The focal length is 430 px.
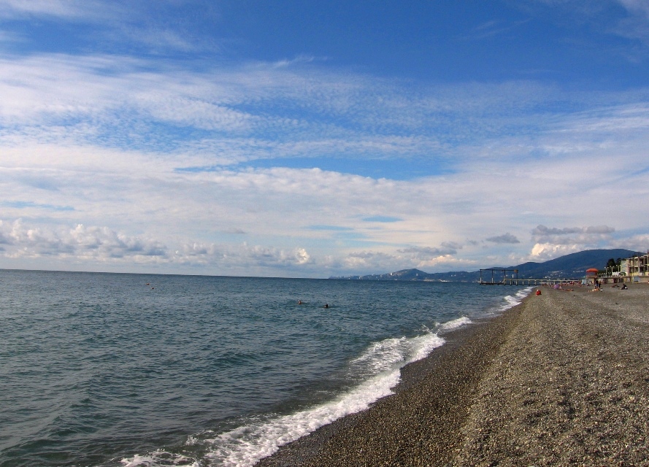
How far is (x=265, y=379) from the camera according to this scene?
16984mm

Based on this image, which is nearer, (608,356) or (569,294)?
(608,356)

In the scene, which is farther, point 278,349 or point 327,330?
point 327,330

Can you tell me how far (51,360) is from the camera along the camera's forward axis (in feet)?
66.0

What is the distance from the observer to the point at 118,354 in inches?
862

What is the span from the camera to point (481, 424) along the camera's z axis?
32.7 feet

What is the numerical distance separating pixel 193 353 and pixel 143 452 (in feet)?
40.0

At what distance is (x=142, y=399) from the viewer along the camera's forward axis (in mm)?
14383

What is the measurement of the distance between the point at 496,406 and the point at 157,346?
753 inches

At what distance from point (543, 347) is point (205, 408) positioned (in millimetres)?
13563

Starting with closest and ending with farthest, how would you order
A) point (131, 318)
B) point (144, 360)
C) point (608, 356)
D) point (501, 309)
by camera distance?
point (608, 356)
point (144, 360)
point (131, 318)
point (501, 309)

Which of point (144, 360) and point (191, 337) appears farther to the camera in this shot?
point (191, 337)

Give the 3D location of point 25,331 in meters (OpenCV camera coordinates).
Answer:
(-19.75, 6.49, 28.75)

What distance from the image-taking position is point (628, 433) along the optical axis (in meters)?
8.30

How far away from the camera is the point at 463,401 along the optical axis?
12633 millimetres

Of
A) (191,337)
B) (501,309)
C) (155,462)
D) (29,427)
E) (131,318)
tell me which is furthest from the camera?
(501,309)

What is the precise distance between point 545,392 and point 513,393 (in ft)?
2.77

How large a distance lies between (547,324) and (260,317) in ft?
78.8

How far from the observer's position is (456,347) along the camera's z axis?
22766mm

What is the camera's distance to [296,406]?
44.6 ft

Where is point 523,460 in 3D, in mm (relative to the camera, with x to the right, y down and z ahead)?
(3542, 4056, 7754)

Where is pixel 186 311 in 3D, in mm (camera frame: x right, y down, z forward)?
(-14680, 8350, 46250)

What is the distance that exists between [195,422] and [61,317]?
103ft
